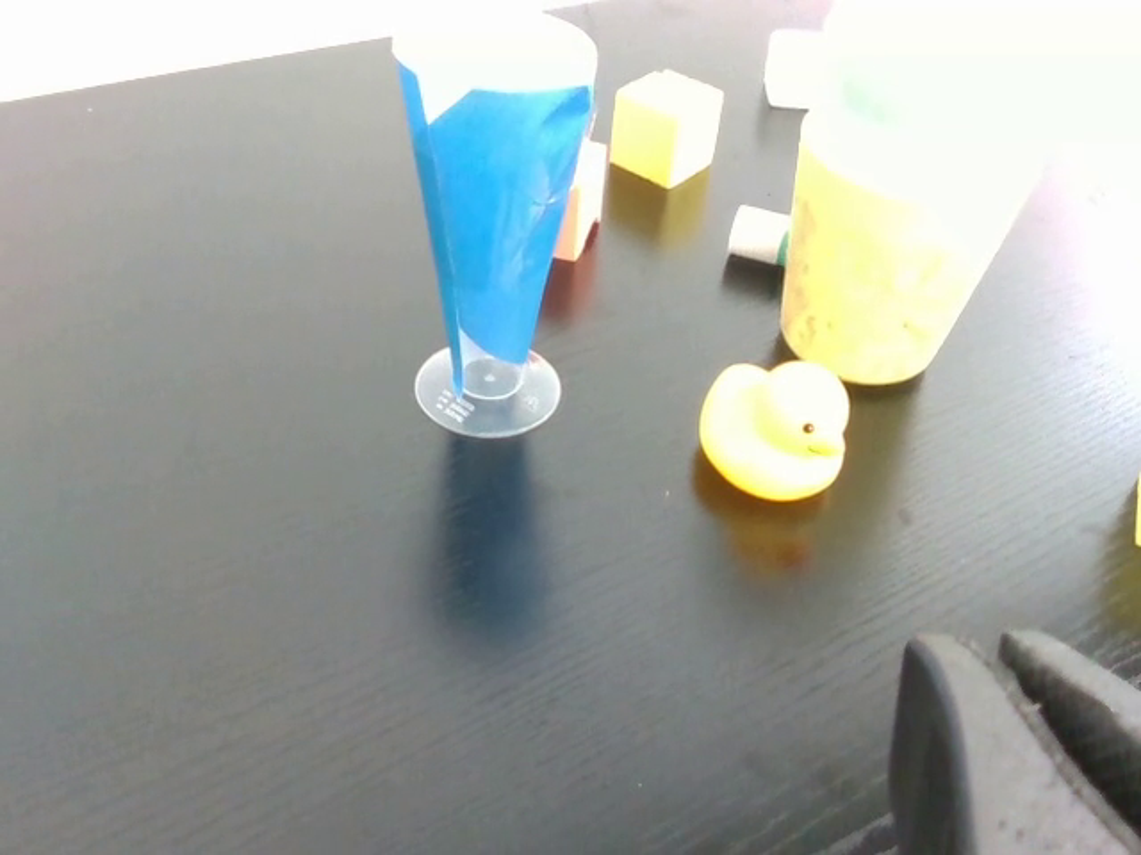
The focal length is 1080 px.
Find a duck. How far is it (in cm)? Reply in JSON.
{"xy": [776, 430], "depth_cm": 35.2}
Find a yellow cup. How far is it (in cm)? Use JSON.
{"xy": [892, 268], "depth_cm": 38.0}
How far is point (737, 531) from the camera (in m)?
0.36
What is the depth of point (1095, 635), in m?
0.33
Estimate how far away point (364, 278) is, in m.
0.45
